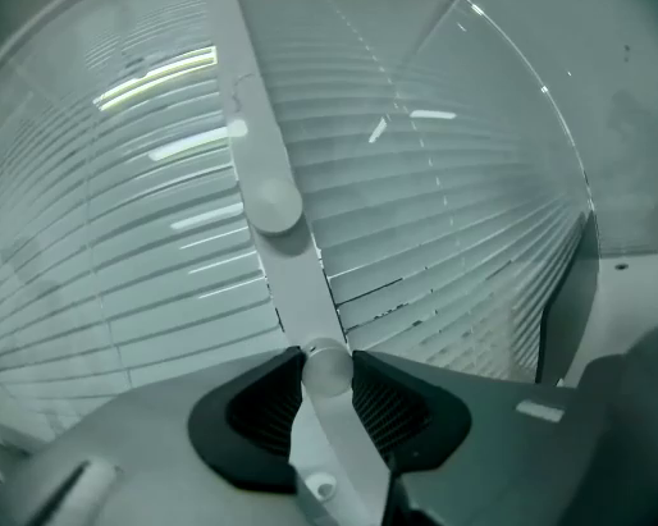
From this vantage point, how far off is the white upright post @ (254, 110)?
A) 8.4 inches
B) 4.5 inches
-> B)
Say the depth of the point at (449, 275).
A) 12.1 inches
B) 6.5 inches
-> B)
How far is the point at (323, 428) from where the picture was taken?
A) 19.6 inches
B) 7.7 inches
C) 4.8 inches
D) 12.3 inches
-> C)
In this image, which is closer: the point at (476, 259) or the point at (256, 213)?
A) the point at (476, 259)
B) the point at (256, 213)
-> B)
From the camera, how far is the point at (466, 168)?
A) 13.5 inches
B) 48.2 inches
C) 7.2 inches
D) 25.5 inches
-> C)
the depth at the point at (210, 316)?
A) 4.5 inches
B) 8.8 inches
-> A)
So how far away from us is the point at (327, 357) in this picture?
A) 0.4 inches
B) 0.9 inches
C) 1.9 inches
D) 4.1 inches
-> D)
